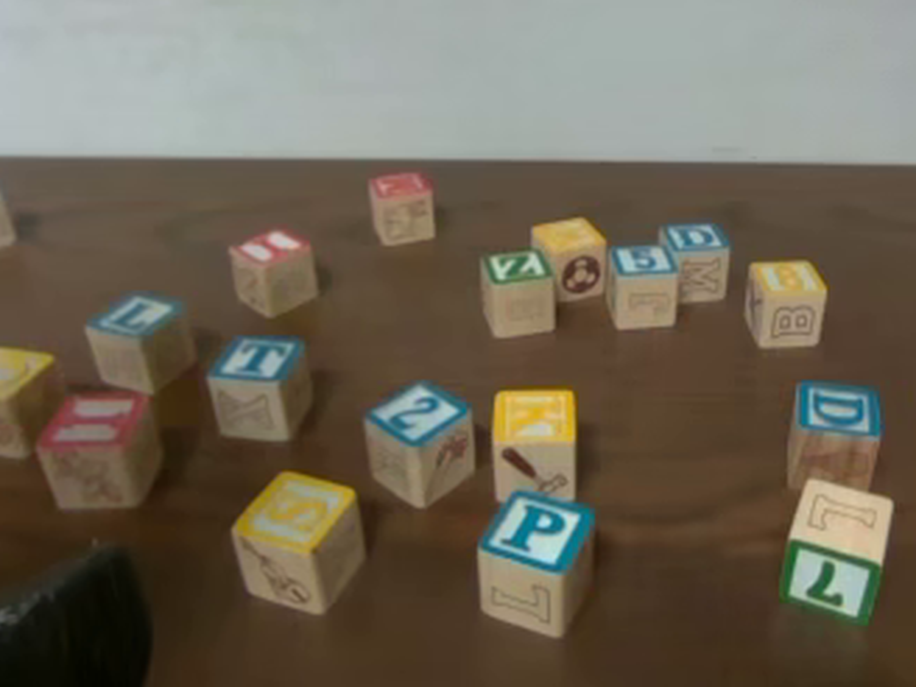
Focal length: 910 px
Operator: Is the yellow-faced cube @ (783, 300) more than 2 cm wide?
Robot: yes
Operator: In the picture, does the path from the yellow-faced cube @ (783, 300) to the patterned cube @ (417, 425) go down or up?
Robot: down
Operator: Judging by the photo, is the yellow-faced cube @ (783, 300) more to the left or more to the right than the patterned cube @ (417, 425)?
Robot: right
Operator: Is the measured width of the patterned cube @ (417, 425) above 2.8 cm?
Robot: yes
